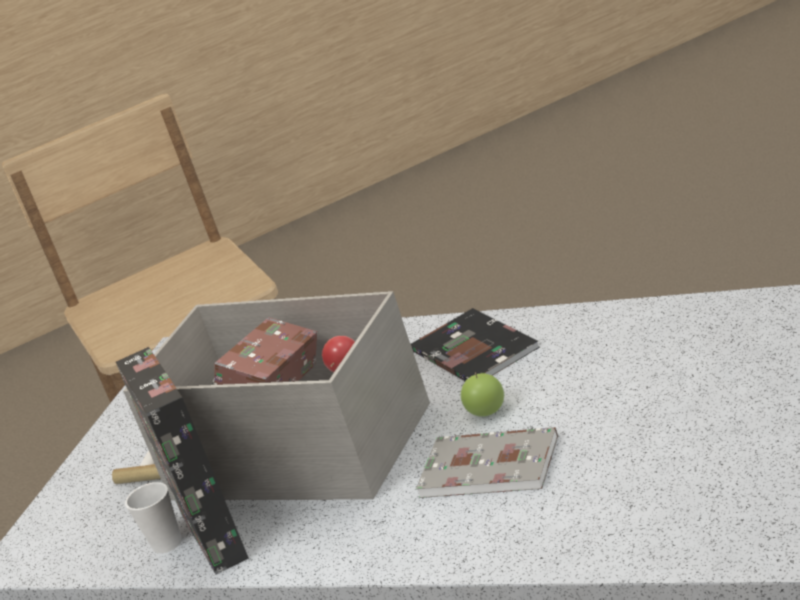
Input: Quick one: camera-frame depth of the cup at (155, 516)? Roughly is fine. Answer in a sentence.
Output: In this image, the depth of the cup at (155, 516) is roughly 2.5 meters.
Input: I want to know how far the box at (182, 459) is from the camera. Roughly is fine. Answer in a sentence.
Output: Measured from the camera, the box at (182, 459) is 2.4 meters away.
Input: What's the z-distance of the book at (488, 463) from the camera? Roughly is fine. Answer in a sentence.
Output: The z-distance from the camera to the book at (488, 463) is 2.5 meters.
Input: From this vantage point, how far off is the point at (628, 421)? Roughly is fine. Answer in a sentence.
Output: The point at (628, 421) is at a depth of 2.5 meters.
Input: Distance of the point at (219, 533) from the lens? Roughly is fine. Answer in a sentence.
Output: The point at (219, 533) lies at roughly 2.4 meters from the camera.
